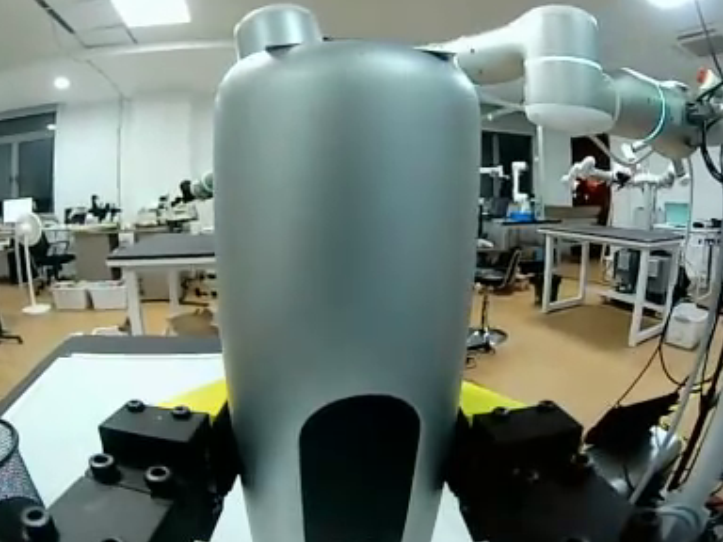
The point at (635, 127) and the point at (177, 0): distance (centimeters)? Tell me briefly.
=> From the point at (635, 127) to the point at (177, 0) it is 315 cm.
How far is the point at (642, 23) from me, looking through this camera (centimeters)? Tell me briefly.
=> Relative to the camera, the point at (642, 23) sits at a depth of 245 cm.
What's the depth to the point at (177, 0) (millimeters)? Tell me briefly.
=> Relative to the camera, the point at (177, 0) sits at a depth of 2286 mm.
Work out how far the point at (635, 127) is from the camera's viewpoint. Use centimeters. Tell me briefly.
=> From the viewpoint of this photo, the point at (635, 127) is 51 cm away.
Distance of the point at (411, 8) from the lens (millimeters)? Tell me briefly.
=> The estimated depth of the point at (411, 8) from the camera is 2848 mm.
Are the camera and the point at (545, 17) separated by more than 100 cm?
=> no
